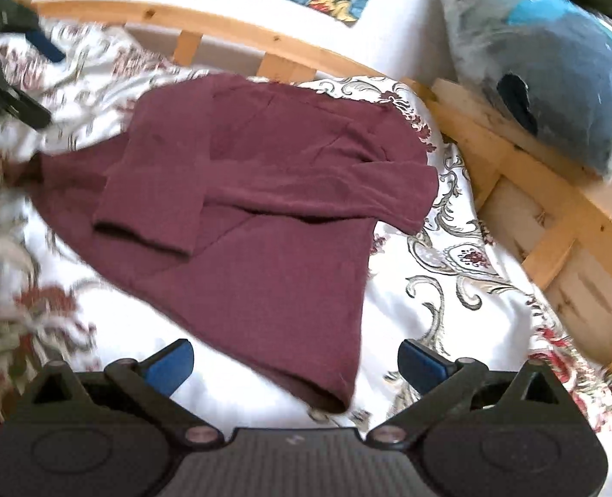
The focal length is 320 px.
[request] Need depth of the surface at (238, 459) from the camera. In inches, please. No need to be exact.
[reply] I'd say 2 in.
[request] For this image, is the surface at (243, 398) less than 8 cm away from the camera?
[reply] no
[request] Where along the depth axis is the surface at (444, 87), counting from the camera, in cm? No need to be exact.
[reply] Its depth is about 63 cm.
